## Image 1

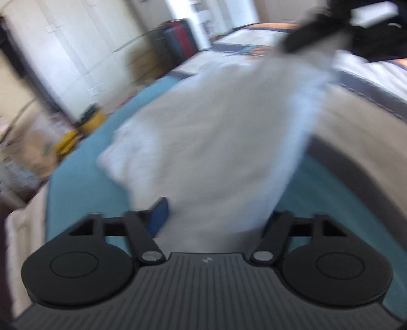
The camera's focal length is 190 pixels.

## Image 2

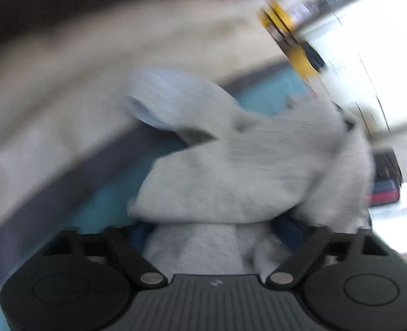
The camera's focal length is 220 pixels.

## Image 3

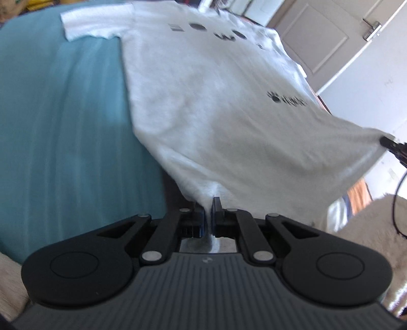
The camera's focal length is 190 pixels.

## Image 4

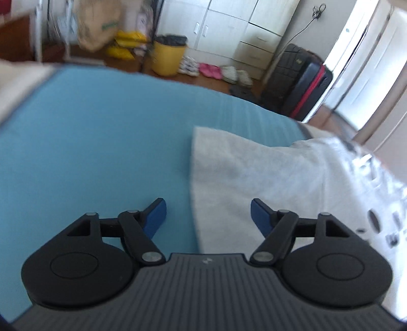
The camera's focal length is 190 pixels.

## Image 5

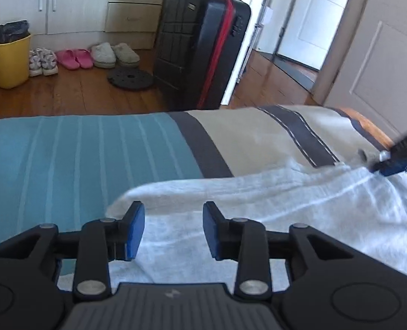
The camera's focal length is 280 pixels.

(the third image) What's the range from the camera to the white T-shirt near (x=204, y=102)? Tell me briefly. The camera is 25 cm from the white T-shirt near (x=204, y=102).
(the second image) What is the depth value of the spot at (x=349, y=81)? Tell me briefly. Its depth is about 126 cm.
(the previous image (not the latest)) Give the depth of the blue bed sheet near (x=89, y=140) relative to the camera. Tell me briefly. Around 19 cm.
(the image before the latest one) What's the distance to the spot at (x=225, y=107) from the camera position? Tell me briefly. I'd say 31 cm.
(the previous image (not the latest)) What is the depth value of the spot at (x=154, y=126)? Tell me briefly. I'd say 23 cm.
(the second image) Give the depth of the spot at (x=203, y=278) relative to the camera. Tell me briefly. Depth: 6 cm.
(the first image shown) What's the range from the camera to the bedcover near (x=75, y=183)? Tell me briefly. I'd estimate 39 cm.
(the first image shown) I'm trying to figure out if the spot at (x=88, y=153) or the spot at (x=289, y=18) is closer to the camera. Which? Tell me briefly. It looks like the spot at (x=88, y=153) is nearer.
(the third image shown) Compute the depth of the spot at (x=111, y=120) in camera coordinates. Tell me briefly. The spot at (x=111, y=120) sits about 19 cm away.
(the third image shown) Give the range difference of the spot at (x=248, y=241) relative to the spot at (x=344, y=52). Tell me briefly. Estimated -91 cm.
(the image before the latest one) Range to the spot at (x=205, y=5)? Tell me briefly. That's 106 cm.
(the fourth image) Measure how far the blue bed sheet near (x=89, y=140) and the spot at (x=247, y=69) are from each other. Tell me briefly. Approximately 167 cm.
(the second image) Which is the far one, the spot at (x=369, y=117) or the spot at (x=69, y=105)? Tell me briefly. The spot at (x=369, y=117) is further away.
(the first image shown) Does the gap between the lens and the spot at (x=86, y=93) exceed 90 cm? Yes
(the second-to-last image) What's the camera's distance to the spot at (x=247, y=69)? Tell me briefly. It's roughly 155 cm from the lens.
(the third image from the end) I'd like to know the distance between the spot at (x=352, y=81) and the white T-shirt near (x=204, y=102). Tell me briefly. The distance is about 152 cm.
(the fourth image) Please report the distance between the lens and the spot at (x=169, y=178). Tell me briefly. Roughly 19 cm from the viewpoint.
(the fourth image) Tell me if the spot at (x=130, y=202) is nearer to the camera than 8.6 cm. No
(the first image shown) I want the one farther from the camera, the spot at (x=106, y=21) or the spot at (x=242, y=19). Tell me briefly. The spot at (x=242, y=19) is farther.
